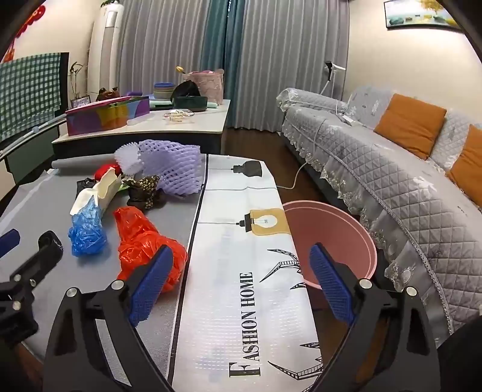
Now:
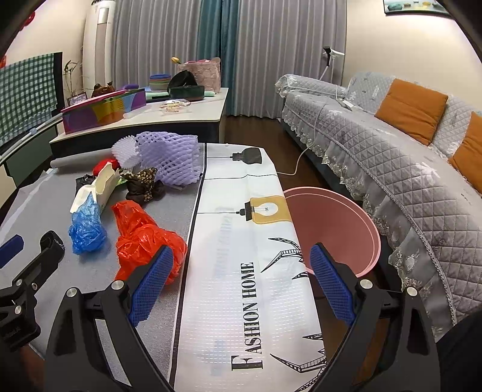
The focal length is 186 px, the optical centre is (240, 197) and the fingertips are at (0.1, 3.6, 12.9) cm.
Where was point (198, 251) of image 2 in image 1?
[198, 259]
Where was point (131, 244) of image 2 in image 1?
[133, 249]
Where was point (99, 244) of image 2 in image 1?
[99, 247]
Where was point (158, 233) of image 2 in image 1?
[161, 240]
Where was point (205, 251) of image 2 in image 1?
[204, 260]
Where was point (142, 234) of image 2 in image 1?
[144, 240]
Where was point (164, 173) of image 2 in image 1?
[166, 182]
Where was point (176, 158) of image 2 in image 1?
[179, 167]
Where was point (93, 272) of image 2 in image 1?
[92, 275]
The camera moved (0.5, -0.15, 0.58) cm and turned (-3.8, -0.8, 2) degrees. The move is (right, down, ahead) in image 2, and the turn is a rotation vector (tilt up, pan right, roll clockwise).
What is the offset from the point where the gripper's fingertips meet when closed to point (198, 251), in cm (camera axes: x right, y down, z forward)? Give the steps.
Match in image 1: (198, 259)
Lens distortion: small
Without the rotation = (198, 259) rotated by (3.8, 0.8, -2) degrees = (203, 247)
Disparity in x = 203 − 198 = 5 px, too small to triangulate
Depth ≈ 22.5 cm
Right of the camera ≈ -5.4 cm
Down from the camera ≈ 6.8 cm
Offset = (right, down, depth) − fingertips = (-5.4, 6.8, 22.5) − (0.1, 3.6, 12.9) = (-5.5, 3.2, 9.6) cm
Between the fingers? no
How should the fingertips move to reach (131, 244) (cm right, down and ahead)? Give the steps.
Match in image 1: (133, 249)
Lens distortion: too large to triangulate
Depth ≈ 14.5 cm
Right of the camera ≈ -10.1 cm
Down from the camera ≈ 4.2 cm
Offset = (right, down, depth) − fingertips = (-10.1, 4.2, 14.5) − (0.1, 3.6, 12.9) = (-10.2, 0.6, 1.6) cm
Between the fingers? no
